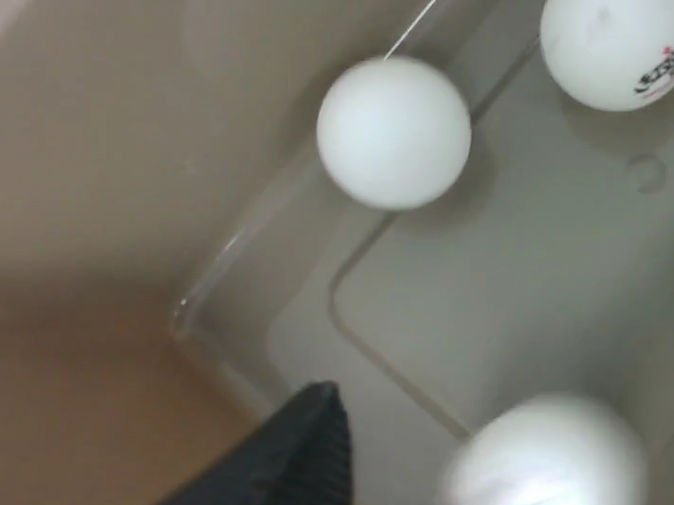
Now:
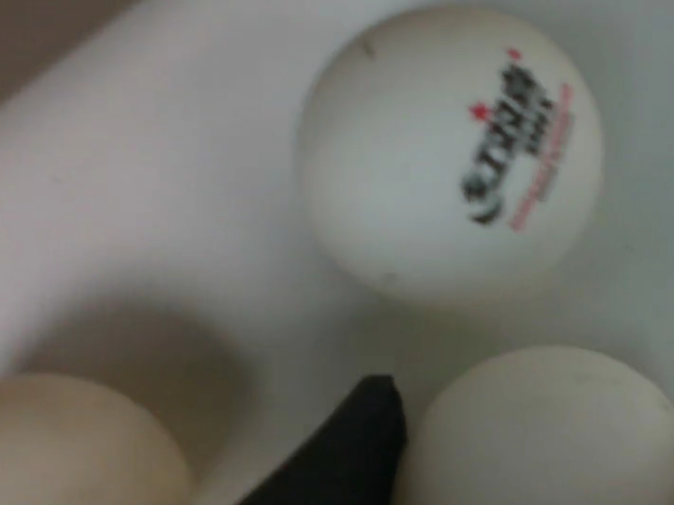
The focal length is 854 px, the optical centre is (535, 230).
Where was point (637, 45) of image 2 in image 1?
out of view
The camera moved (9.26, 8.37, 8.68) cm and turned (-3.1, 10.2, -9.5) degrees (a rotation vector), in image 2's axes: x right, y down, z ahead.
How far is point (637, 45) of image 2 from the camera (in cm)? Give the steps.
Match in image 1: out of view, so can't triangulate
Depth: about 14.0 cm
